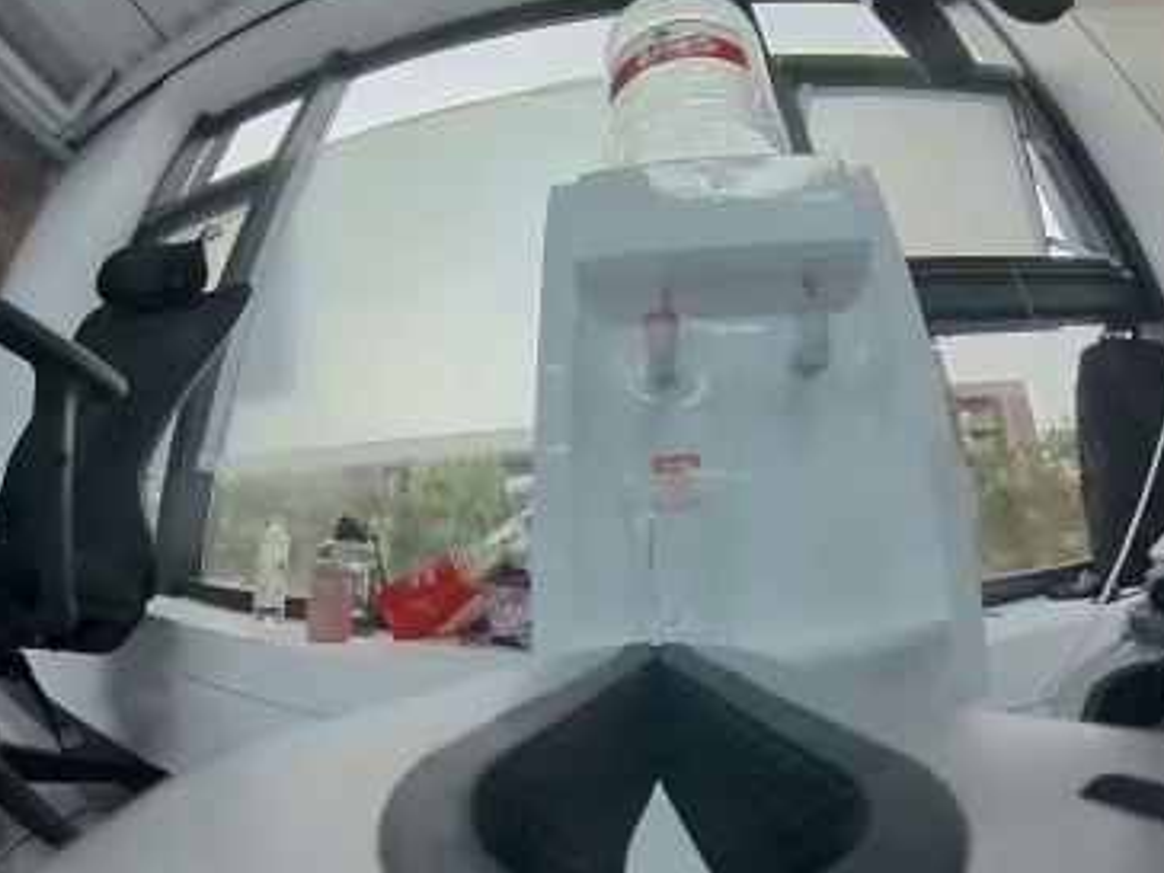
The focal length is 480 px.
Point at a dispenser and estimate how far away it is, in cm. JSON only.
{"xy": [746, 458], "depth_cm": 34.6}
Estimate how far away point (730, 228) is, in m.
0.369
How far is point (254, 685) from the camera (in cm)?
55.2
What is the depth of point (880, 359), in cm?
34.7
